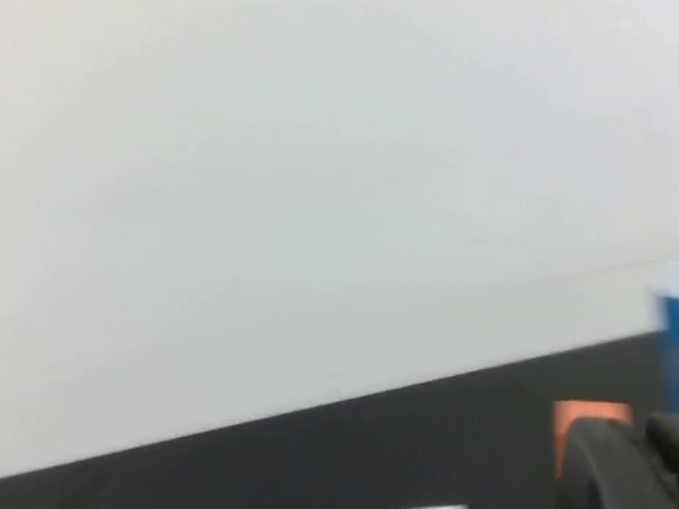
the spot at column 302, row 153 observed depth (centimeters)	62
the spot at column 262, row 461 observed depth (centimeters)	63
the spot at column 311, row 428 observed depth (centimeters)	66
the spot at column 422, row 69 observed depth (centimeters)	62
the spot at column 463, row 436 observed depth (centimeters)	64
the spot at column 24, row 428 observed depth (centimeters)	64
